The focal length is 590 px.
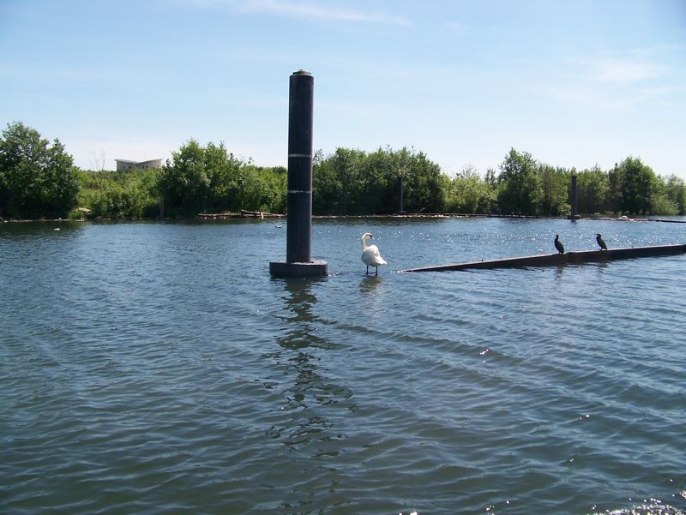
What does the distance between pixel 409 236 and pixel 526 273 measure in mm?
23837

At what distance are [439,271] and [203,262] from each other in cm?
994

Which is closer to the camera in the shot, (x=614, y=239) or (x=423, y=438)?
(x=423, y=438)

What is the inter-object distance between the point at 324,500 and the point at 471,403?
9.72 feet

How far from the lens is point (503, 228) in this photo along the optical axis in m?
58.2

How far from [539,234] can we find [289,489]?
48.7m

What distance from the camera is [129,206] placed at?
70.8m

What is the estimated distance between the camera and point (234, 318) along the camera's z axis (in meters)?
12.8

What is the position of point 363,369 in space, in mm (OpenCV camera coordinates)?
(311, 1736, 9047)

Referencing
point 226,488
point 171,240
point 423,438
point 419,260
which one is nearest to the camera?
point 226,488

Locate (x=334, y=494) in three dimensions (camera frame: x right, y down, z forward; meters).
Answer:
(-0.08, 2.19, 5.43)

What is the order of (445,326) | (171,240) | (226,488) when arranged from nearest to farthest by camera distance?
(226,488) < (445,326) < (171,240)

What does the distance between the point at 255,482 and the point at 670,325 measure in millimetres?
10077

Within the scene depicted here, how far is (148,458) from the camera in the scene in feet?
19.9

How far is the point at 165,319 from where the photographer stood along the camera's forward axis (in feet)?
41.1

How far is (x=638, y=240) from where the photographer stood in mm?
43406

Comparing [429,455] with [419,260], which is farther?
[419,260]

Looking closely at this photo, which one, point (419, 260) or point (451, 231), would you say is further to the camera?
point (451, 231)

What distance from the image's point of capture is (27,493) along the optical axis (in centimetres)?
544

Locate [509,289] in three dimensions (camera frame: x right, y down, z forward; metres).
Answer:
(4.74, 0.90, 16.62)

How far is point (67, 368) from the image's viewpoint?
898cm

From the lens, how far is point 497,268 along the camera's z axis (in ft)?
69.3

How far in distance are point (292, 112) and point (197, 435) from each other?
12901mm
